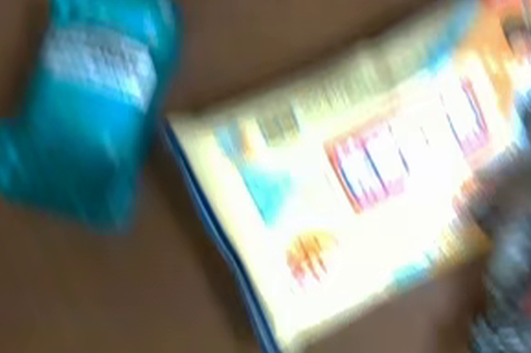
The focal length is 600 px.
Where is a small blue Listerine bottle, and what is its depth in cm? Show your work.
Pixel: (68, 149)
Edges: (42, 43), (167, 79)
Span in the image = sqrt((167 - 42)**2 + (79 - 43)**2) = 130 px
Actual span ~ 7.4 cm
Depth = focal length * actual span / span in the image = 600 * 7.4 / 130 = 34.2 cm
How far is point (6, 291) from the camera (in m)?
0.353
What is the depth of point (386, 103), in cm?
30.3
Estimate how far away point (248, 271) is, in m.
0.313
